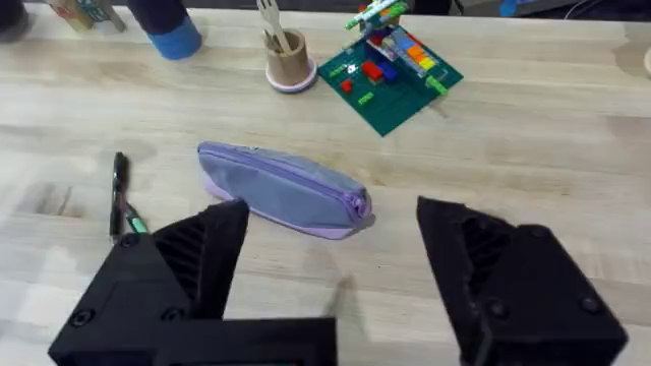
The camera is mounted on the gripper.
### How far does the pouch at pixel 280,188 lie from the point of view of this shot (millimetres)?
It's roughly 417 mm from the lens.

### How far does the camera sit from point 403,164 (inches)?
Estimated at 19.9 in.

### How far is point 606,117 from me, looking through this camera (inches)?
It's roughly 20.0 in from the lens.

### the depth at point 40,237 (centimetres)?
Point 40,237 sits about 50.8 cm away.

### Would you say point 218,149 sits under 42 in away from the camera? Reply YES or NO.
YES.

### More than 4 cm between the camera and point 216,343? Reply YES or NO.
YES.

